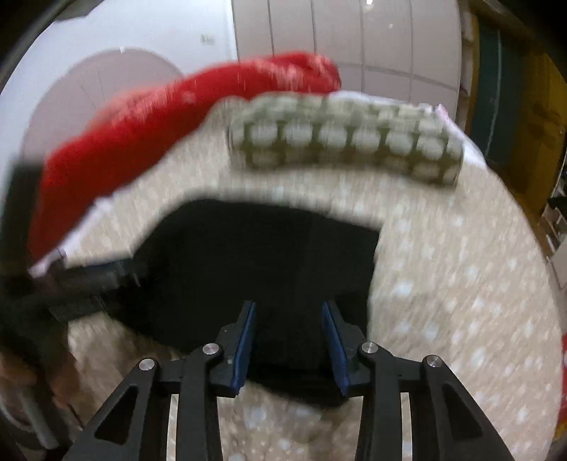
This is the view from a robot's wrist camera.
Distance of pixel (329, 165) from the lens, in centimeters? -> 33.3 centimeters.
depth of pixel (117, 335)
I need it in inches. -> Depth: 6.3 inches.
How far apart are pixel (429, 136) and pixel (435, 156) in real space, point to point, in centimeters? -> About 3.0 centimeters.
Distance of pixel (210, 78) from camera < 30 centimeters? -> no
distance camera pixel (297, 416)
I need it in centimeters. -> Estimated at 11.6 centimeters.
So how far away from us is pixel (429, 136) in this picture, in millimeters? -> Depth: 227 millimeters.
